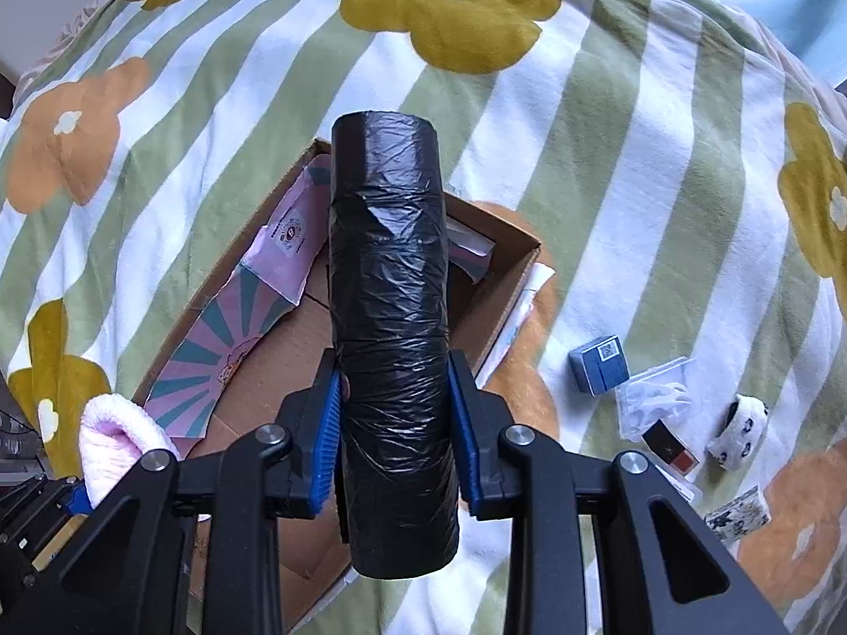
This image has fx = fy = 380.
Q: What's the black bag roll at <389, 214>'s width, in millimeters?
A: 32
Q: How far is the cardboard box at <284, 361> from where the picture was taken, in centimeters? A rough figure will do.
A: 31
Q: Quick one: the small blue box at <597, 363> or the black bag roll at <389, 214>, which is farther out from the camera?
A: small blue box
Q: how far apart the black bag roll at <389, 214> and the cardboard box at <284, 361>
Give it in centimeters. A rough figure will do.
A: 24
